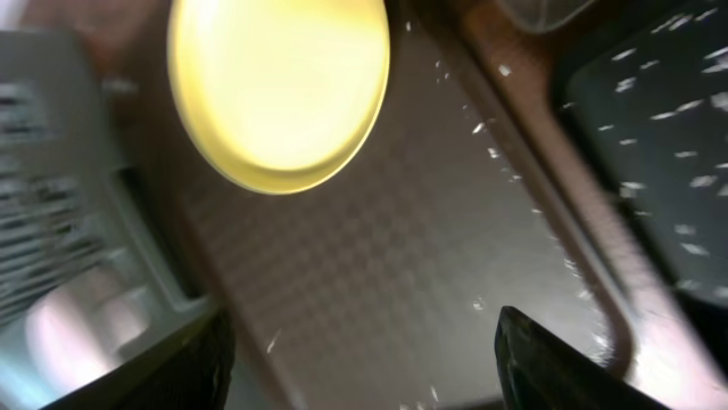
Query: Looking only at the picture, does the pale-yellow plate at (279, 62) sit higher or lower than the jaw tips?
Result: higher
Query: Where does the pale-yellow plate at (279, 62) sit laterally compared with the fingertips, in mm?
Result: 61 mm left
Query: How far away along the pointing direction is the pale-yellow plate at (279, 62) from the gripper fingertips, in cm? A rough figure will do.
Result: 22 cm
